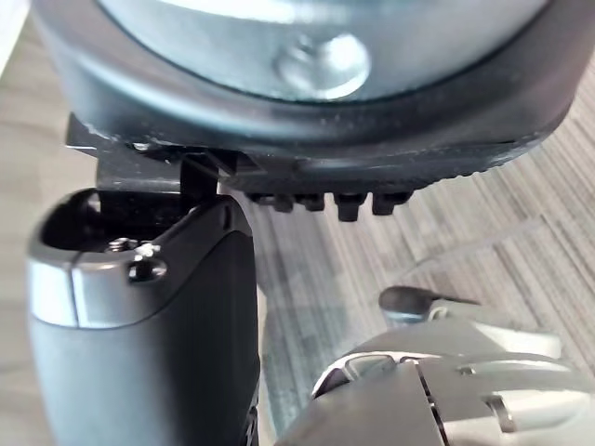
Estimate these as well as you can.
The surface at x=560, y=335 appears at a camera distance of 47.0 centimetres.
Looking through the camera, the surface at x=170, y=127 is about 4.8 centimetres away.
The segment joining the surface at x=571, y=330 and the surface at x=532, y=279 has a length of 10.0 centimetres.
